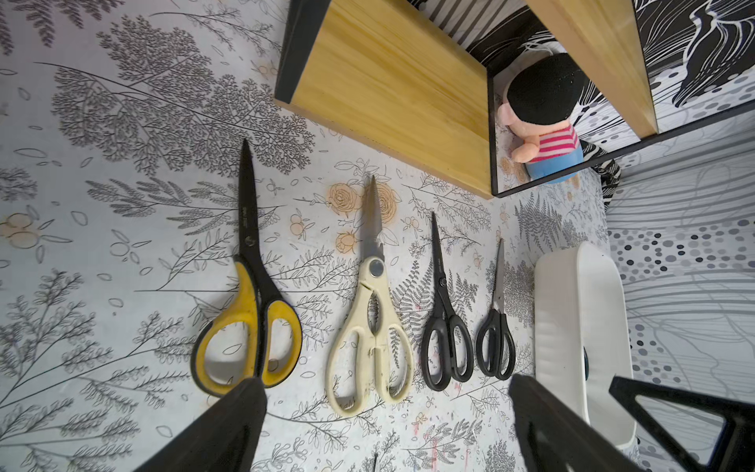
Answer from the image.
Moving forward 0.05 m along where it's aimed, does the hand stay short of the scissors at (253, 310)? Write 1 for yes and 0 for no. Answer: 1
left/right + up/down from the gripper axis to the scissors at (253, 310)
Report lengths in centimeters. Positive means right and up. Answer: (-8.7, -3.4)
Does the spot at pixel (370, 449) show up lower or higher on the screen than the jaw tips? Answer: lower
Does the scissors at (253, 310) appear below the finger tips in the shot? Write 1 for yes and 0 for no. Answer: 0
